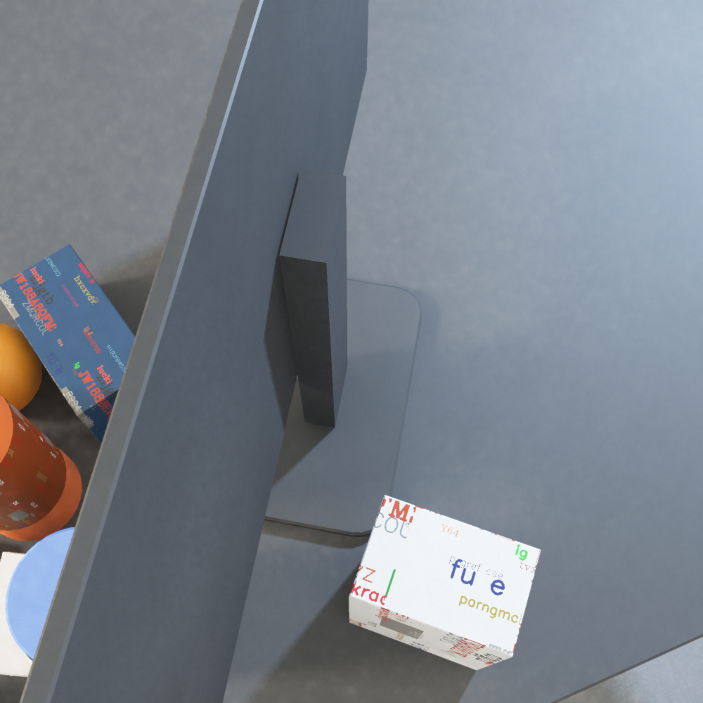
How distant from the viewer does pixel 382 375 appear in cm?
70.2

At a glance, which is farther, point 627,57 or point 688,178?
point 627,57

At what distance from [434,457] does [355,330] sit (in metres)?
0.13

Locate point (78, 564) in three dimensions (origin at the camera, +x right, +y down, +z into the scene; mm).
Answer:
(-76, 59, 235)

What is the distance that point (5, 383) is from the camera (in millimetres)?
646

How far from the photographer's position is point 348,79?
0.60 metres

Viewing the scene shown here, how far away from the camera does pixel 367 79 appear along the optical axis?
83.9 centimetres

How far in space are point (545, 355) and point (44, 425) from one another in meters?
0.42

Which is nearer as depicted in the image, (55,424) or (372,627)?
(372,627)

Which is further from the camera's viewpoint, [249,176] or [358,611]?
[358,611]

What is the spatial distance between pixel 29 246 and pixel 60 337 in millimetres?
158

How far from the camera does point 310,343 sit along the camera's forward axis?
0.54 m

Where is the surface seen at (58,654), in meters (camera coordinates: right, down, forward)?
(-0.078, 0.081, 0.225)

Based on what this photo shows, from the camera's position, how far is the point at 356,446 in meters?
0.68

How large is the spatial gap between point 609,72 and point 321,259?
542 millimetres

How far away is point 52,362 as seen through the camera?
0.64 metres

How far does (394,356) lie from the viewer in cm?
70.9
